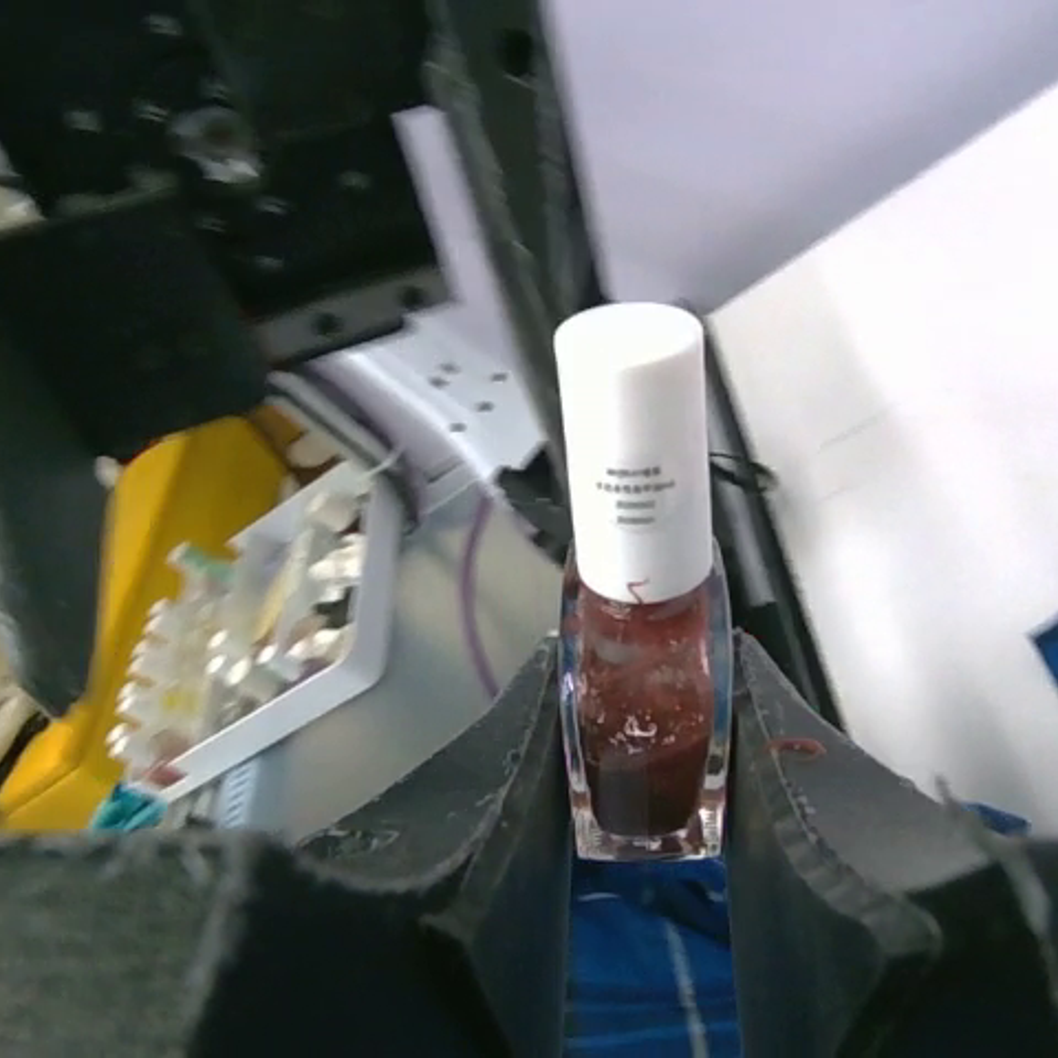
Imagine sliding the bottle @ (644, 618) to where the white cap @ (631, 347) is: how far left/right, up/down and forward/back does it go, by the camera's axes? left 0.1 centimeters, up 2.8 centimeters, back 1.7 centimeters
Is the gripper opening of 4 centimeters too narrow to fit around the white cap @ (631, 347)? Write 1 for yes and 0 for no. 0
